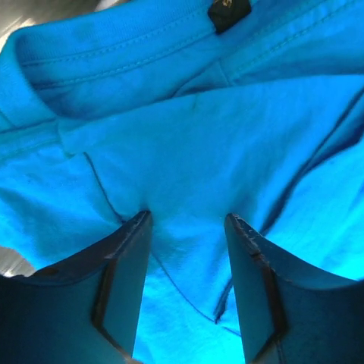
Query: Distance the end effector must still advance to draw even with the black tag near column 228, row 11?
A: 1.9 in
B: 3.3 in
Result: A
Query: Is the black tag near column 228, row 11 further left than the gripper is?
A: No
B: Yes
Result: A
